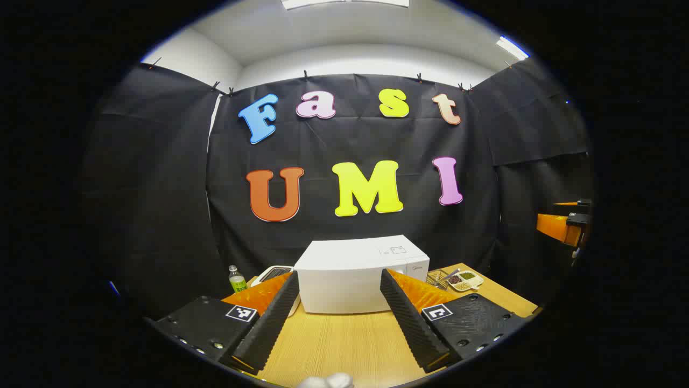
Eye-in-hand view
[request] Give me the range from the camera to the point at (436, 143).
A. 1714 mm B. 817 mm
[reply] B.
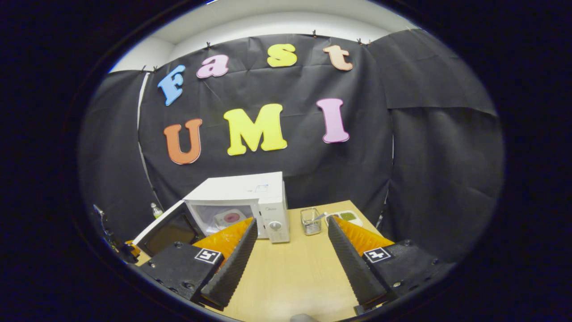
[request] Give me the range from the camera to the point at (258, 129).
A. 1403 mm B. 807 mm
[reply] B.
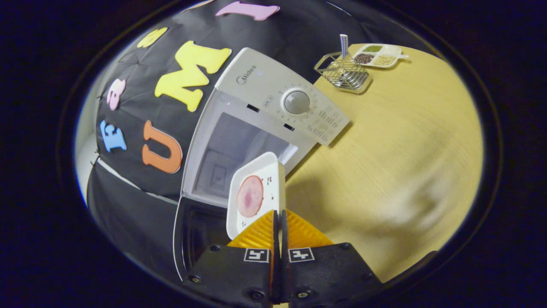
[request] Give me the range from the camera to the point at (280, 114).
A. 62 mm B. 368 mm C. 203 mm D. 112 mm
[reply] C.
